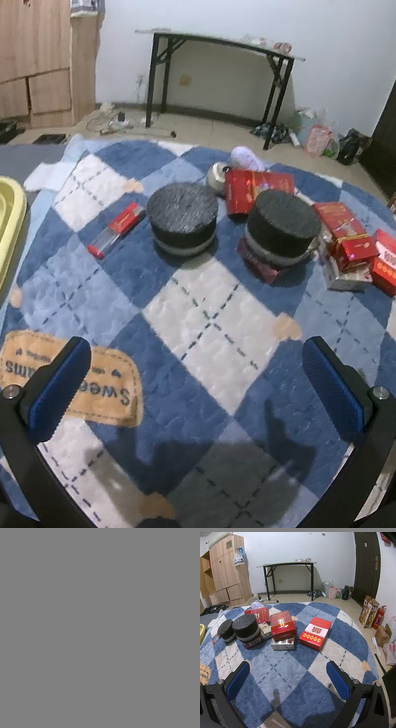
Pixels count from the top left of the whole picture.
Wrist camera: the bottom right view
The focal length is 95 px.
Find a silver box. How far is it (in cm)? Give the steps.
Pixel: (282, 645)
Edge pixels: (270, 644), (295, 643)
Apparent span = sqrt((295 - 270)^2 + (644 - 643)^2) = 25 px
Actual span ≈ 5.9 cm
Distance from the camera = focal length * actual span / apparent span = 95 * 5.9 / 25 = 22.4 cm
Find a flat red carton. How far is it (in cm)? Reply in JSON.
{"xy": [315, 633], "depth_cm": 23.0}
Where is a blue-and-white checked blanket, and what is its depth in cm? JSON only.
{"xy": [286, 665], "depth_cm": 20.4}
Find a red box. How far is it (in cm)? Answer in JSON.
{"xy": [283, 625], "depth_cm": 24.1}
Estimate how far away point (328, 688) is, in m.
0.15
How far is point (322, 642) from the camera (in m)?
0.21
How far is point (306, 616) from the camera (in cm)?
30.9
